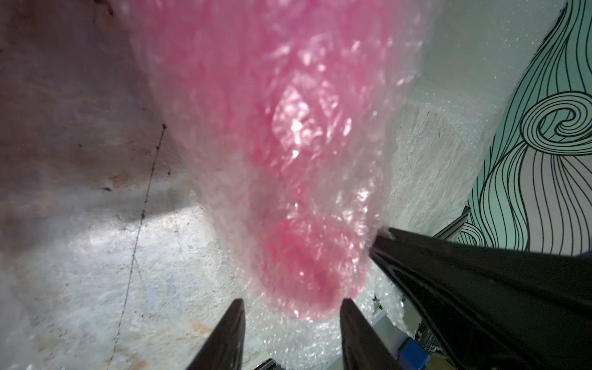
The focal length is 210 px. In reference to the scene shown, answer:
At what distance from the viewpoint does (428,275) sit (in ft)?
0.319

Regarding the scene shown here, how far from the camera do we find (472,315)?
8.4cm

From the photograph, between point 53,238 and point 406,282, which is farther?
point 406,282

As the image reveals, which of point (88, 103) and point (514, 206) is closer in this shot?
point (88, 103)

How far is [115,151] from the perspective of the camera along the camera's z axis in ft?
0.301

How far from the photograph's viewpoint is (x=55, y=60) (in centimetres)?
7.3

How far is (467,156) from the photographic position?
38.7 cm

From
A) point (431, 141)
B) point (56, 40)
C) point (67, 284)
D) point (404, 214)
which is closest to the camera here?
point (56, 40)

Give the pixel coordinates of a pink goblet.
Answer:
[304, 272]

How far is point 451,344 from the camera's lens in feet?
0.349

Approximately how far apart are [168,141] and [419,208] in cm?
36.1

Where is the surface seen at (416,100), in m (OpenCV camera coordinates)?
(0.128, -0.084, 0.215)

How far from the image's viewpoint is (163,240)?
11.8cm

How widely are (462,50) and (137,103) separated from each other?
0.312 metres

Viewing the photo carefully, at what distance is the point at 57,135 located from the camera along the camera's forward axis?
0.263ft

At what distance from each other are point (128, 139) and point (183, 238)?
59 mm

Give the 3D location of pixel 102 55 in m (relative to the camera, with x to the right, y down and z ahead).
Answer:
(-0.073, -0.047, 0.080)

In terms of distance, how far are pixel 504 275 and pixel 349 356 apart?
0.233 ft
